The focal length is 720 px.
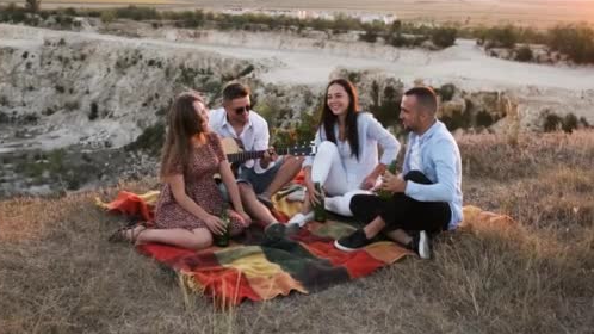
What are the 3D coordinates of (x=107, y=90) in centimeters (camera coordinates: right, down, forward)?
(-700, -285, 2646)

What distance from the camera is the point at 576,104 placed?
17.0 metres

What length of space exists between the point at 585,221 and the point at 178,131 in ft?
11.1

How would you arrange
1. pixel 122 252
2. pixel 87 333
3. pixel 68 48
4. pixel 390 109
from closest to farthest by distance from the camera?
1. pixel 87 333
2. pixel 122 252
3. pixel 390 109
4. pixel 68 48

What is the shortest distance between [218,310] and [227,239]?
1.08 meters

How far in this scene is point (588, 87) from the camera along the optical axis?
18.5 m

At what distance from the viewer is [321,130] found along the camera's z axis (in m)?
6.04

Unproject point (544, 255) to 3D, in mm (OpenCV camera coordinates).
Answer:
(1672, 600, 4952)

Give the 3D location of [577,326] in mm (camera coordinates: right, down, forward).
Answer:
(1668, 946, 4366)

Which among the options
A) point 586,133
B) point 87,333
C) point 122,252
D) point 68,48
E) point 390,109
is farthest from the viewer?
point 68,48

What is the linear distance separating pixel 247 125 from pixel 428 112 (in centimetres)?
191

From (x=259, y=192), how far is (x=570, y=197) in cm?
276

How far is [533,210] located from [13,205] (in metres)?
4.67

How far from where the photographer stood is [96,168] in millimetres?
18822

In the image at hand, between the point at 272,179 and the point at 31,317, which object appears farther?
the point at 272,179

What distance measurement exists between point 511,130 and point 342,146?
12.7 feet

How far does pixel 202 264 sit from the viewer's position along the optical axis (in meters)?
4.98

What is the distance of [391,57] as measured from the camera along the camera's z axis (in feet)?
84.0

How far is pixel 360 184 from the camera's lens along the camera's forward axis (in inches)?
237

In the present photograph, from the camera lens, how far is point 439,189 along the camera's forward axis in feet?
16.0

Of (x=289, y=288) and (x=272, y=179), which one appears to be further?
(x=272, y=179)

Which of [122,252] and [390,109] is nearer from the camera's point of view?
[122,252]

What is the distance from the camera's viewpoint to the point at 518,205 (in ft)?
21.2
